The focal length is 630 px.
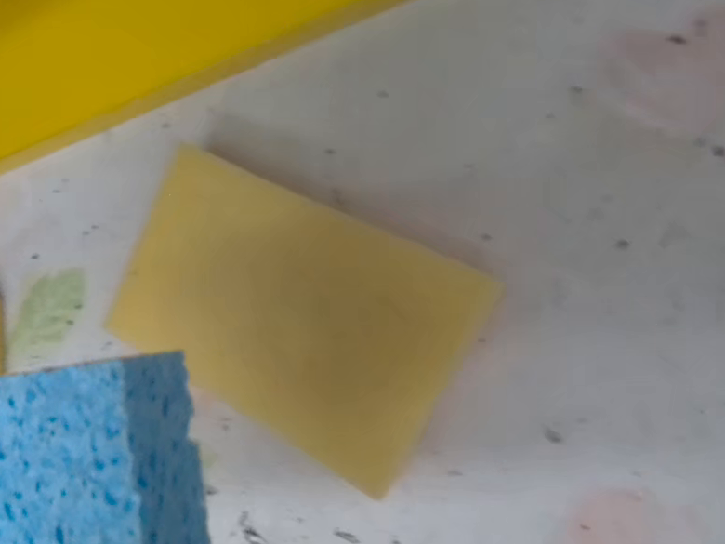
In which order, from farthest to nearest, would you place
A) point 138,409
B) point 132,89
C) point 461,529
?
point 132,89, point 461,529, point 138,409

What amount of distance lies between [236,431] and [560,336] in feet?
0.35

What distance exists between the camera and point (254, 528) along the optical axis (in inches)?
8.78

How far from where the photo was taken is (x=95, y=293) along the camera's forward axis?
0.801 feet

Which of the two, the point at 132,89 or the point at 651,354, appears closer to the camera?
the point at 651,354

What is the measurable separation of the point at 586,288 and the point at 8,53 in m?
0.23

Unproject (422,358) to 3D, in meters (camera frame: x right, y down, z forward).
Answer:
(0.015, 0.025, 0.201)

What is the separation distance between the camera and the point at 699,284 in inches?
8.50

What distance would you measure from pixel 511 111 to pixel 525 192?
2.4 cm

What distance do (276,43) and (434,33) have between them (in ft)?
0.16

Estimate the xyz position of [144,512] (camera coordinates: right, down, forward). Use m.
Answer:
(-0.027, 0.029, 0.075)

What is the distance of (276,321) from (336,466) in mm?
48

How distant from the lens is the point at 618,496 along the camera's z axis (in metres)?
0.21

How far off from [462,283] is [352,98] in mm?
75

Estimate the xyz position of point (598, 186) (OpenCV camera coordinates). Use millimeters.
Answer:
(61, -20, 223)

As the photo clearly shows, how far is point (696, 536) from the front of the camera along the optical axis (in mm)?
207

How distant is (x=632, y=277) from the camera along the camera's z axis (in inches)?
8.59

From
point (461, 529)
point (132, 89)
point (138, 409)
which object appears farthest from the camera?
point (132, 89)

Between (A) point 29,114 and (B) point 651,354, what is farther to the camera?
(A) point 29,114

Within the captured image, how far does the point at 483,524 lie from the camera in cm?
21.4

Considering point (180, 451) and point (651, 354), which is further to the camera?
point (651, 354)

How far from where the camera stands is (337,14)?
0.23 m

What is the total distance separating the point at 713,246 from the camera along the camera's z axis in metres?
0.22
